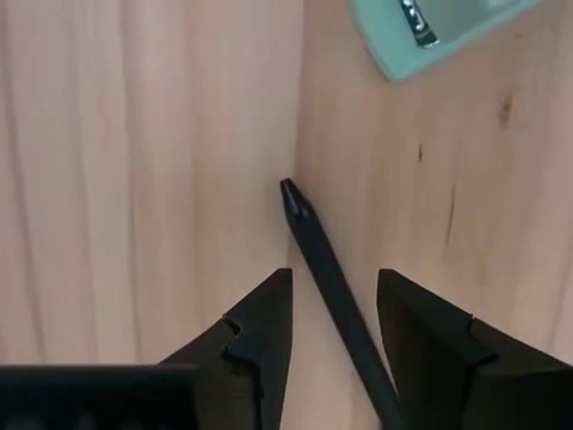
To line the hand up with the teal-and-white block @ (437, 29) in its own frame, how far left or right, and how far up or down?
Right by 29 mm, then up by 68 mm
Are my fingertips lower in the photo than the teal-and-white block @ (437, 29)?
Yes
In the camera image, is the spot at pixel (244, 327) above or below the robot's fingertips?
Below
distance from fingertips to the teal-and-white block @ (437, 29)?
About 79 mm
